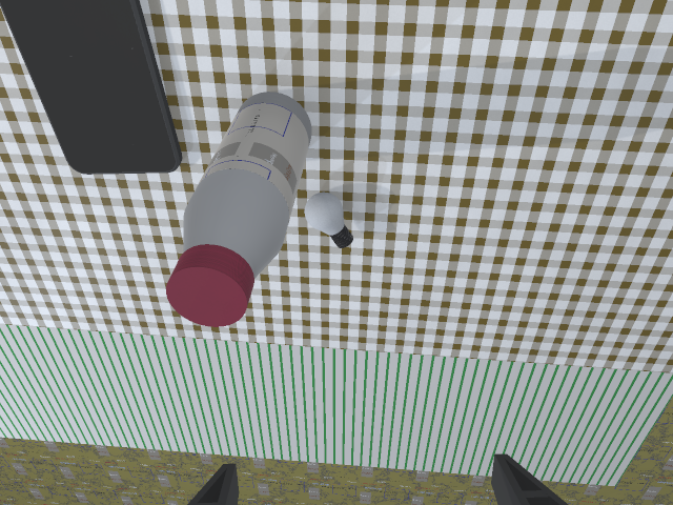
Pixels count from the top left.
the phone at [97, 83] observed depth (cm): 28.9
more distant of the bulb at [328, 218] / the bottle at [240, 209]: bulb
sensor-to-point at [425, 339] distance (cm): 40.3
